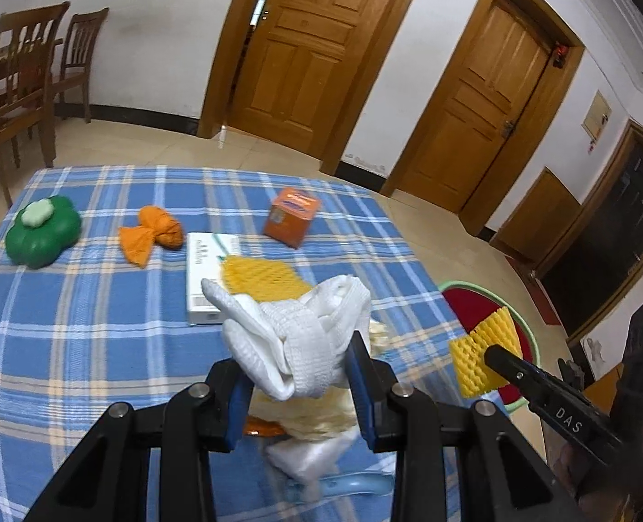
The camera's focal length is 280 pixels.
the spot at column 531, row 282 z distance from camera = 207.4 cm
closer to camera (the spot at column 390, row 294 vs the spot at column 508, row 208) = The spot at column 390, row 294
farther object (the spot at column 207, row 39 | the spot at column 282, row 460) = The spot at column 207, row 39
